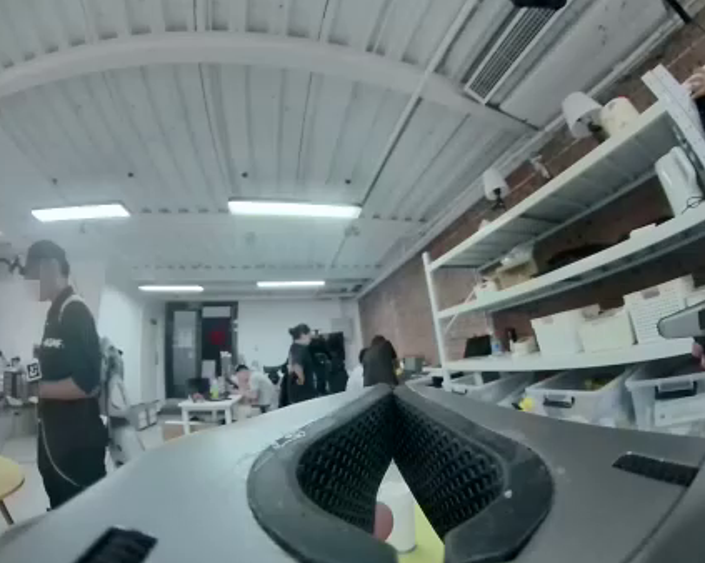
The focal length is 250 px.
sensor-to-point at (405, 102) distance	5ft
nearer item, the point at (459, 177) vs the point at (420, 55)	the point at (420, 55)
the point at (480, 157) range from camera	7ft
the point at (305, 220) observed depth	10ft
the point at (575, 383) depth value	4ft
